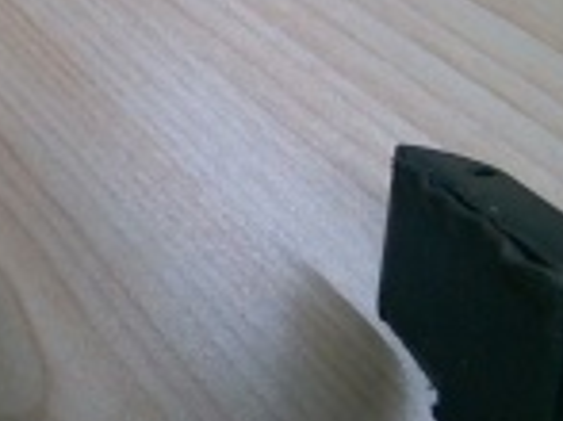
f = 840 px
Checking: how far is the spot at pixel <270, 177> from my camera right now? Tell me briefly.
Relative to the camera, the spot at pixel <270, 177> sits at a depth of 4.8 in.
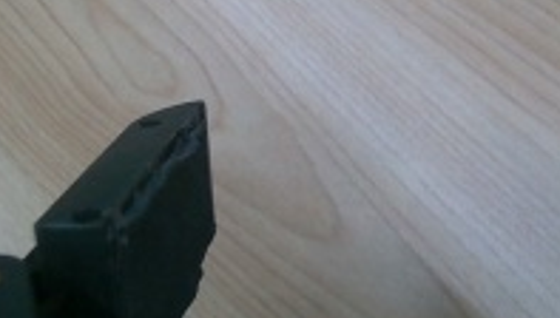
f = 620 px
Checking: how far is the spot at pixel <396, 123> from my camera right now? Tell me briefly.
Relative to the camera, the spot at pixel <396, 123> sits at a depth of 5.6 in.
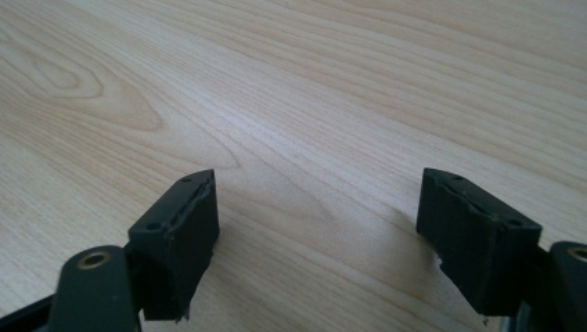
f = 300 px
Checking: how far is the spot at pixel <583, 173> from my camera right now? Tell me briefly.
Relative to the camera, the spot at pixel <583, 173> sits at a depth of 4.7 in.
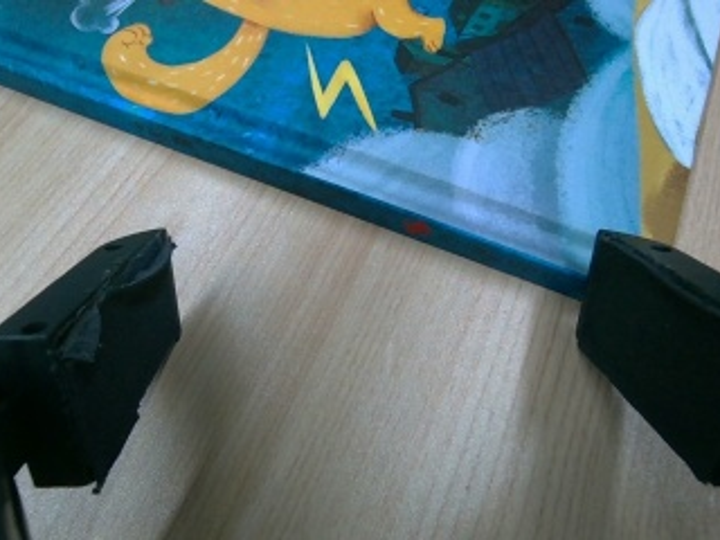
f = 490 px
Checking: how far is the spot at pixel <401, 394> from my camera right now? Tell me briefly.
Relative to the camera, the spot at pixel <401, 394> sits at a depth of 3.8 in.
